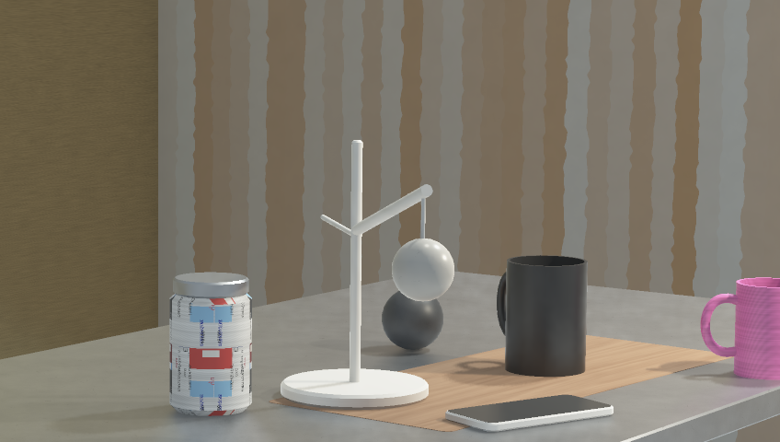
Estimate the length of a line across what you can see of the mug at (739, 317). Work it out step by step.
Actual size: about 9.7 cm
Opposite edges: (739, 280), (739, 375)
Apparent size = 375 - 280 = 95 px
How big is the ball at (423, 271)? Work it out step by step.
Actual size: about 5.5 cm
Opposite edges: (423, 238), (423, 300)
Apparent size = 300 - 238 = 62 px
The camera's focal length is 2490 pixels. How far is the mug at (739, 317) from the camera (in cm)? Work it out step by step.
Depth = focal length * actual size / apparent size = 2490 * 9.7 / 95 = 254.2 cm
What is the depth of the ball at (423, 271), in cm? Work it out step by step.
Depth = focal length * actual size / apparent size = 2490 * 5.5 / 62 = 220.9 cm
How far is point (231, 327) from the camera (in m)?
2.31
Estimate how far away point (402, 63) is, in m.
6.33
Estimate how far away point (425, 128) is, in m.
6.31
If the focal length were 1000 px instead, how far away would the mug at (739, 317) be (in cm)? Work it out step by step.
Depth = focal length * actual size / apparent size = 1000 * 9.7 / 95 = 102.1 cm
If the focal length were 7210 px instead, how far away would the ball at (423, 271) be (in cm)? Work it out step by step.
Depth = focal length * actual size / apparent size = 7210 * 5.5 / 62 = 639.6 cm
